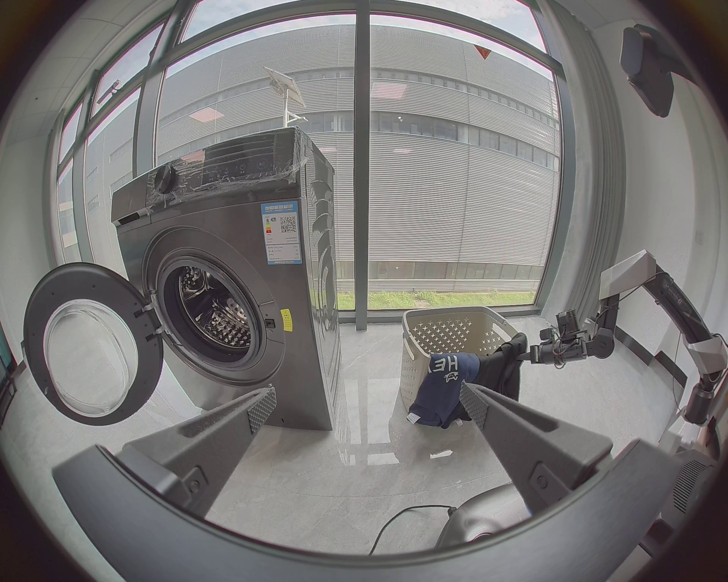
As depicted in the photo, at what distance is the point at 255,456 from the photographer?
468mm

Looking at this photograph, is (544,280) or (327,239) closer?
(327,239)

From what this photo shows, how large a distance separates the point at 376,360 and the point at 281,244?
0.762 metres

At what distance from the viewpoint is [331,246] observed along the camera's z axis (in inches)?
24.01

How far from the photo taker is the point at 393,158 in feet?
2.927

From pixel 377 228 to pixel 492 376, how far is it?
876mm

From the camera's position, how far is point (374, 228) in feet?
3.456

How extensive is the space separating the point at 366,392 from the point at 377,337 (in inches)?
15.03

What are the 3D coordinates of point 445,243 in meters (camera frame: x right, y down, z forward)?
(0.482, -0.275, 1.091)

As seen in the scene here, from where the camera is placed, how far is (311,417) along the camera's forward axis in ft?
1.770

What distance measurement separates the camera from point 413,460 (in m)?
0.484

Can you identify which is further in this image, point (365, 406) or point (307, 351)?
point (365, 406)

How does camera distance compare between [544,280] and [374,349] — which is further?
[544,280]

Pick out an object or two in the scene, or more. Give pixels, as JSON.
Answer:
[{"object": "steel drum", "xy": [208, 306]}]

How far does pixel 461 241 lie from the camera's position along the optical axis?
1088 mm

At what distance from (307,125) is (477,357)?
4.101ft

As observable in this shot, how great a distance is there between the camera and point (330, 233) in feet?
1.910

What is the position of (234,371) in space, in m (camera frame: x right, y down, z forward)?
(-0.366, 0.232, 0.473)
